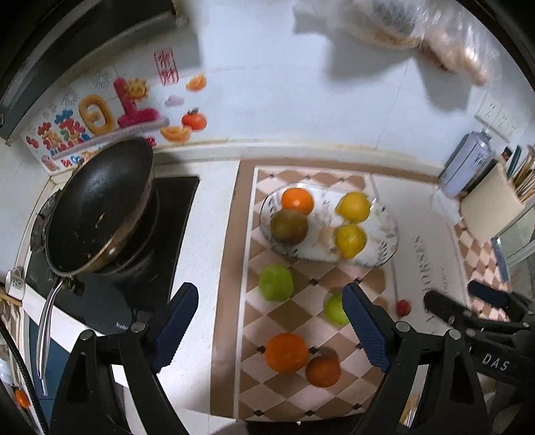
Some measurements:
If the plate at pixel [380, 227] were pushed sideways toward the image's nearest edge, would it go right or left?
Right
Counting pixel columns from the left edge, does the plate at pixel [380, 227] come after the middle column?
Yes
